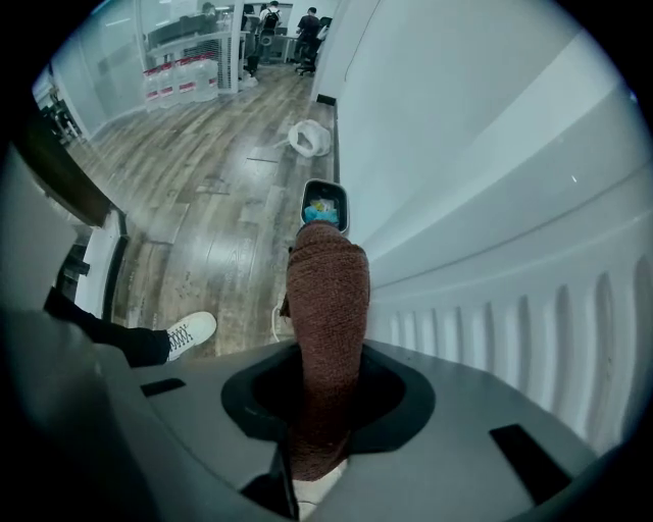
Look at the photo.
**Question:** Of point <270, 255> and point <311, 315>, which is a longer way from the camera?
**Answer:** point <270, 255>

**Question:** Depth to the brown cloth at <327, 306>, please. In centimeters, please. Round it. Say it as you would aloud.
**Answer:** eight centimetres

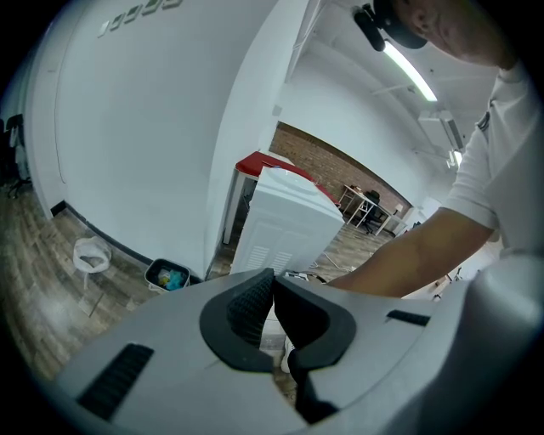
**Question:** Of point <172, 272> and point <269, 94>, which is a longer way from the camera?
**Answer:** point <269, 94>

**Question:** Depth to point <184, 269>, please. In centimeters, please. Round it. Say it as you would aloud.
**Answer:** sixty-four centimetres

